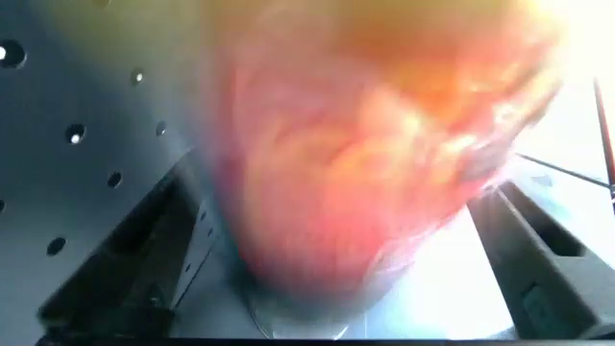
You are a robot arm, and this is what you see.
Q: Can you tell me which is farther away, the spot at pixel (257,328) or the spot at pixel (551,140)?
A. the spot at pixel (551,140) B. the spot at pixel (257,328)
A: A
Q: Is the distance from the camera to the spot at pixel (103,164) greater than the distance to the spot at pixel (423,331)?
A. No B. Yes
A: A
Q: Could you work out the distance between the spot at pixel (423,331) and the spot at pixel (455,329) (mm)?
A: 21 mm.
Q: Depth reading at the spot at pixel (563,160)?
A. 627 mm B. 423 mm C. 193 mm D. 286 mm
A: D
